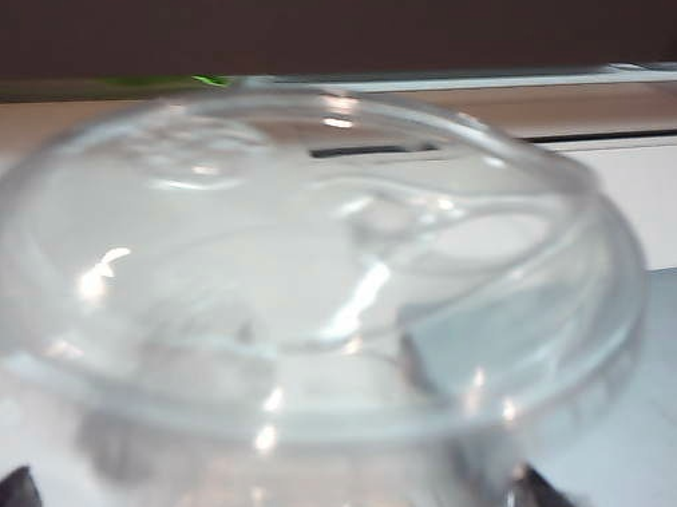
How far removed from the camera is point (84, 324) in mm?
286

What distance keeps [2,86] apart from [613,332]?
50.1 centimetres

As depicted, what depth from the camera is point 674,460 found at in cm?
20.9

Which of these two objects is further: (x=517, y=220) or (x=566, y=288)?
(x=517, y=220)

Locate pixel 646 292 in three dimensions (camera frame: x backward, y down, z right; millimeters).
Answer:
(-290, 18, 146)

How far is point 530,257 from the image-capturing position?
0.349m

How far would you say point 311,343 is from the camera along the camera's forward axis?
0.279m

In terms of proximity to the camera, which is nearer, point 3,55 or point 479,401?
point 479,401

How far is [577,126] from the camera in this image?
0.526 meters

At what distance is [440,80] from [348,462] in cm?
47.0

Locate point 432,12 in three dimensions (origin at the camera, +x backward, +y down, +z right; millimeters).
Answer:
(-542, -215, 84)

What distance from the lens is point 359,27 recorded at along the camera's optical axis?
53.6 centimetres

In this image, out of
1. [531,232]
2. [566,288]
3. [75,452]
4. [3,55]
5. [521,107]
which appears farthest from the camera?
[521,107]

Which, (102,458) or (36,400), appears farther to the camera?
(36,400)

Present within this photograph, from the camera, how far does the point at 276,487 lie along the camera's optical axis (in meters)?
0.217

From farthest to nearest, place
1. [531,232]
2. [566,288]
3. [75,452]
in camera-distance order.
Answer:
[531,232] > [566,288] > [75,452]

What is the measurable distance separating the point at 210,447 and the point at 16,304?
134mm

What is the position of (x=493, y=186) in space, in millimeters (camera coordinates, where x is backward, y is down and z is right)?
(-424, -47, 108)

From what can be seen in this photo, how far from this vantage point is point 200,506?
0.694 ft

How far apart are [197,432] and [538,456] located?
4.92 inches

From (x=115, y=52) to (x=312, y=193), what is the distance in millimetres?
230

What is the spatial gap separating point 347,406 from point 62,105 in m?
0.398

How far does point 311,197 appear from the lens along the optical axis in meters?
0.404
